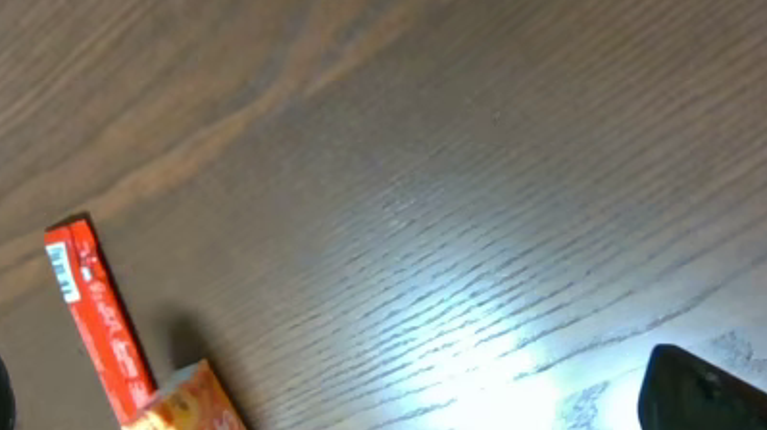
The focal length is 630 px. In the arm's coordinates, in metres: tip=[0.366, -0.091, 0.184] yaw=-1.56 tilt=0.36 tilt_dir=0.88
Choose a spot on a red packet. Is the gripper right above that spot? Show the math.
Red packet: at (87, 286)
Spot straight below the gripper: (439, 174)
Offset right in the image ≈ -0.185 m
Offset up in the image ≈ -0.072 m
Image right, in the arm's axes = (cos(yaw), sin(yaw)) = (cos(-1.56), sin(-1.56)) = (0.011, -1.000)
Image up, in the arm's axes = (-sin(yaw), cos(yaw)) = (1.000, 0.011)
Move = offset right * image right + offset up * image up = -0.185 * (0.011, -1.000) + (-0.072) * (1.000, 0.011) = (-0.074, 0.184) m
Goal = tip + move = (0.366, -0.091) + (-0.074, 0.184) = (0.292, 0.093) m
Distance to move = sqrt((-0.074)^2 + 0.184^2) = 0.198 m
Lined up (within 0.02 m)? 0.198 >= 0.02, so no
